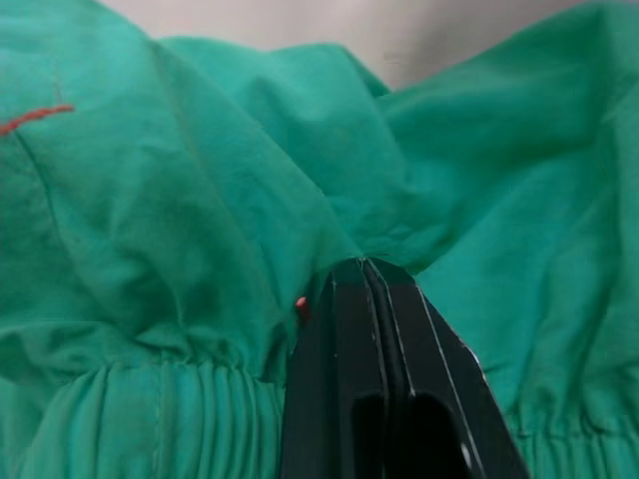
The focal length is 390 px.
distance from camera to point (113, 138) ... 7.4 centimetres
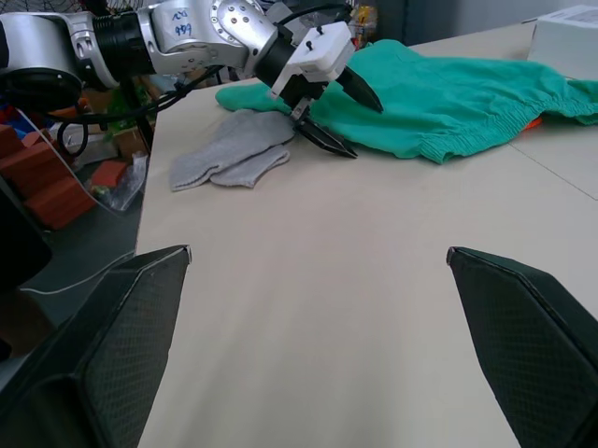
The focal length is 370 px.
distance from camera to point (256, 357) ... 21.4 centimetres
